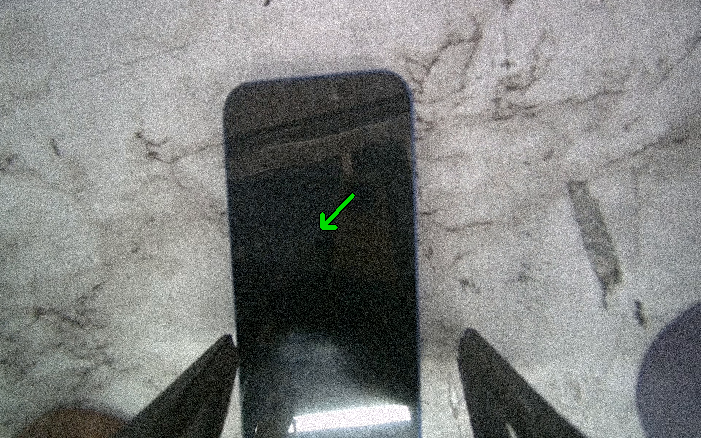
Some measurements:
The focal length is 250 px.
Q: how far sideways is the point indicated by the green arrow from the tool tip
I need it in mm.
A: 5 to the left
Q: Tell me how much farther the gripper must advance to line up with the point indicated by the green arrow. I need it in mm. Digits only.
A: 18
